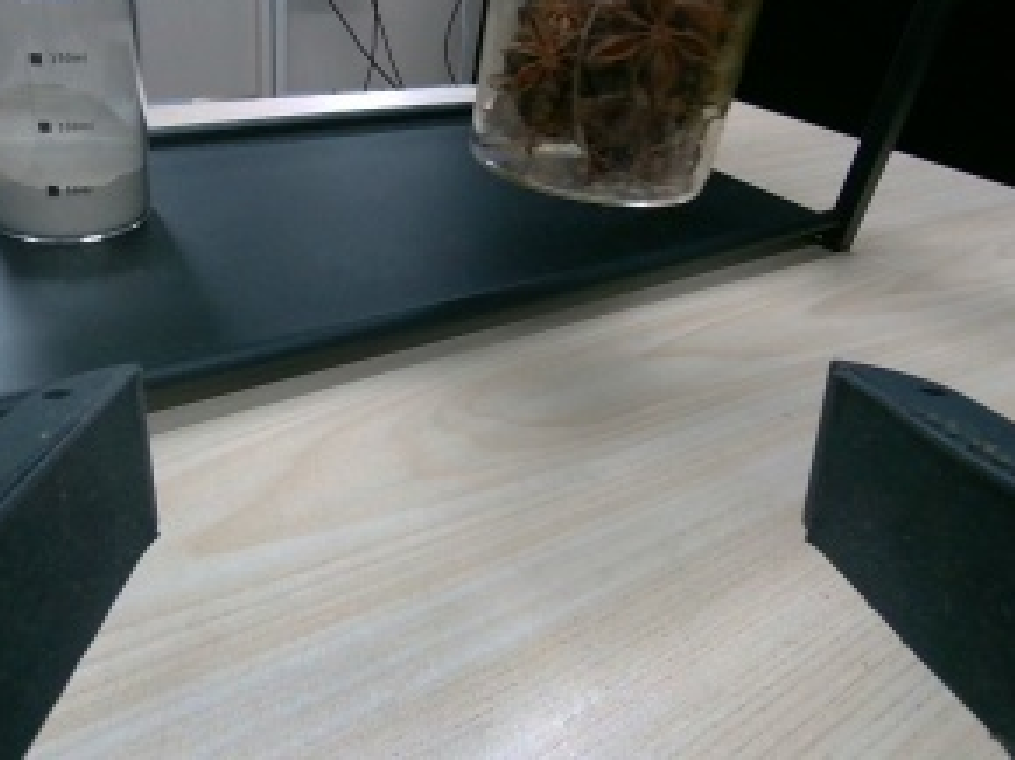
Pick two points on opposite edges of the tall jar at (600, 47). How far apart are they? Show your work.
Actual span ≈ 6.3 cm
Edge pixels: (488, 31), (741, 69)
Apparent span = √((741 - 488)² + (69 - 31)²) = 256 px
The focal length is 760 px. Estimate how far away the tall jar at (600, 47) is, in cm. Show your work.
Distance from the camera = focal length · actual span / apparent span = 760 · 6.3 / 256 = 18.7 cm
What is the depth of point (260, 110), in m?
0.465
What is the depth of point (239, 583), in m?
0.160
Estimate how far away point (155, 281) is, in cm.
25.0
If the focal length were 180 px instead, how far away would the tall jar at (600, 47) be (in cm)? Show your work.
Distance from the camera = focal length · actual span / apparent span = 180 · 6.3 / 256 = 4.4 cm
